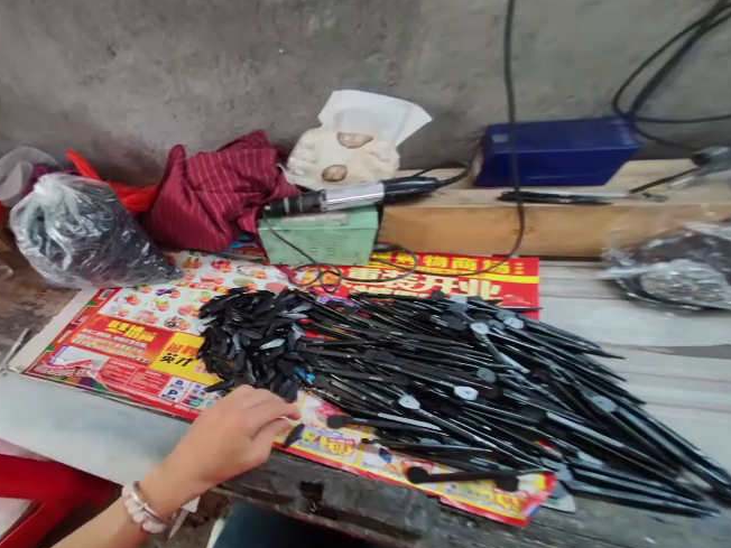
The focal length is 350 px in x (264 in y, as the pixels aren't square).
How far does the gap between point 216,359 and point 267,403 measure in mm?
130

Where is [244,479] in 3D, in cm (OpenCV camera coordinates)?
(-10.0, 25.1, 28.7)

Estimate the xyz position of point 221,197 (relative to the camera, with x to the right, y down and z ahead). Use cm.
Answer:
(-18.6, -14.2, 46.5)

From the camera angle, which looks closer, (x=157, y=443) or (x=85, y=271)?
(x=157, y=443)

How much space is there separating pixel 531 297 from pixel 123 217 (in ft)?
1.821

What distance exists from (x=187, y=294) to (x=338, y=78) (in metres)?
0.440

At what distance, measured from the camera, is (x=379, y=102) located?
0.549 meters

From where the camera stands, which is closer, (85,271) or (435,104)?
(85,271)

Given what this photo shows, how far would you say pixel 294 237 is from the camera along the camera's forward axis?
0.511 m

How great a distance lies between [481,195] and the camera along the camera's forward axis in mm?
574

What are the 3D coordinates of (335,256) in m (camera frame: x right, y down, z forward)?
(-0.045, -0.035, 0.563)

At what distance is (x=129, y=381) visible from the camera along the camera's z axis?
0.357 m

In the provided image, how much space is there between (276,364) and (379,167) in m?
0.390

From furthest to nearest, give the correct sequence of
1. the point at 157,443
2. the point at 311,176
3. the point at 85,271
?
1. the point at 311,176
2. the point at 85,271
3. the point at 157,443

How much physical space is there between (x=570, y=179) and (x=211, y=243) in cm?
46.4

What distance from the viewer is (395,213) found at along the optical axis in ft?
1.849

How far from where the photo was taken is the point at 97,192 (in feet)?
1.366

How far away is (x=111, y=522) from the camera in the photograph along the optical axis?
0.190 m

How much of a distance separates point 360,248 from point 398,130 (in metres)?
0.212

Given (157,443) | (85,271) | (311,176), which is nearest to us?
(157,443)

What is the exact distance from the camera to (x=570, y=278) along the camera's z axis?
0.584 m

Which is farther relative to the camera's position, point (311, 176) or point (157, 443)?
point (311, 176)

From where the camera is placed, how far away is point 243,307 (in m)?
0.450
